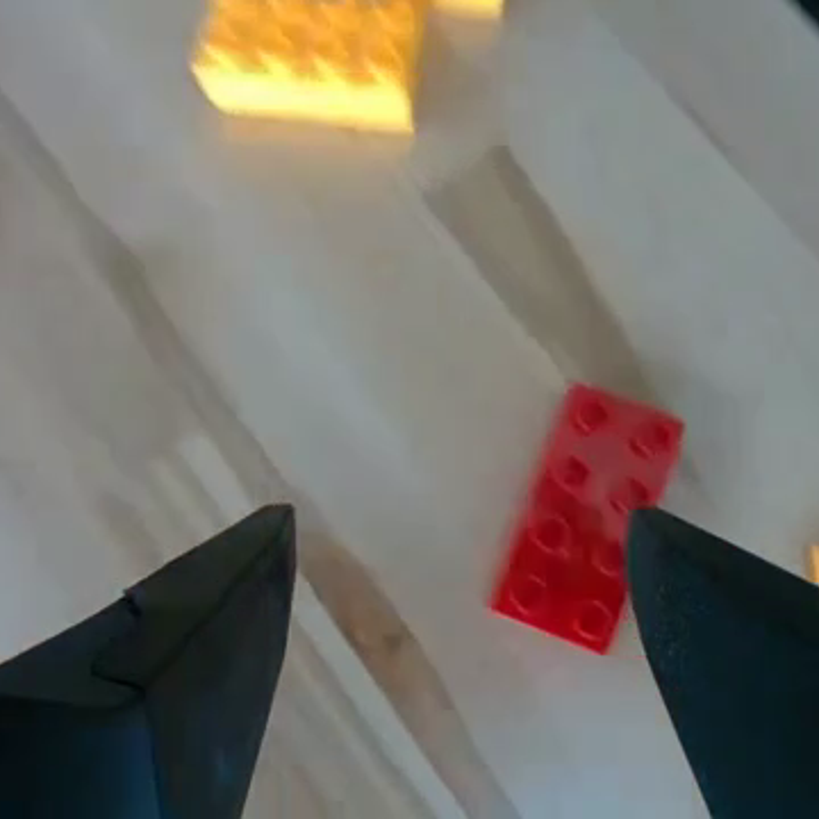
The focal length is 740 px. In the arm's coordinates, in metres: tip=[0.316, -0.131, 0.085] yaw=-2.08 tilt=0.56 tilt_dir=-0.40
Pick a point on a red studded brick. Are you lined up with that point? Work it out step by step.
Red studded brick: at (588, 517)
Going straight down, the gripper lands at: (468, 556)
Error right in the image ≈ 0.031 m
Error up in the image ≈ 0.009 m
Image right, in the arm's axes = (cos(yaw), sin(yaw)) = (cos(-2.08), sin(-2.08)) = (-0.487, -0.873)
Image up, in the arm's axes = (-sin(yaw), cos(yaw)) = (0.873, -0.487)
Move = error right × image right + error up × image up = 0.031 × (-0.487, -0.873) + 0.009 × (0.873, -0.487) = (-0.007, -0.031) m
Goal = tip + move = (0.316, -0.131) + (-0.007, -0.031) = (0.309, -0.162) m
Distance to move = √((-0.007)² + (-0.031)²) = 0.032 m
Lined up (within 0.02 m)? 0.032 ≥ 0.02, so no
